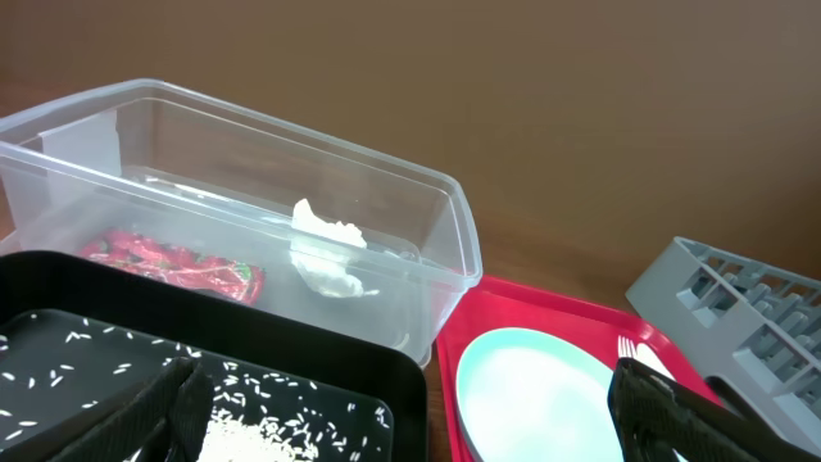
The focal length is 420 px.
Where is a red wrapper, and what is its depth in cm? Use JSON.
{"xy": [218, 276], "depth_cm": 32.1}
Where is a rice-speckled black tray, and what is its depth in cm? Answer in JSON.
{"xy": [98, 322], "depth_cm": 27.2}
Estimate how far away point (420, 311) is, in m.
0.286
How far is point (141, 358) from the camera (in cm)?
26.1
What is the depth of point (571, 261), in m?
0.617
